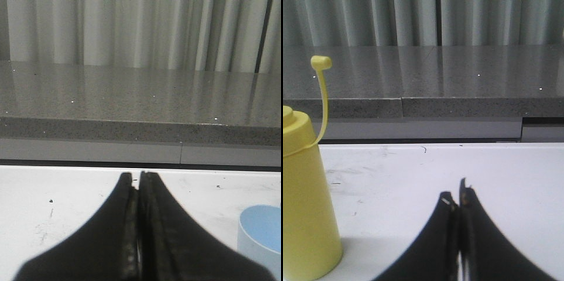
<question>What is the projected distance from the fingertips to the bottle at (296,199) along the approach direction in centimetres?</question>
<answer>Looking down the gripper's axis, the fingertips are behind the bottle at (296,199) by 11.9cm.</answer>
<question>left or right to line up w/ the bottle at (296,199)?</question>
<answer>The side of the gripper that the bottle at (296,199) is on is the left.</answer>
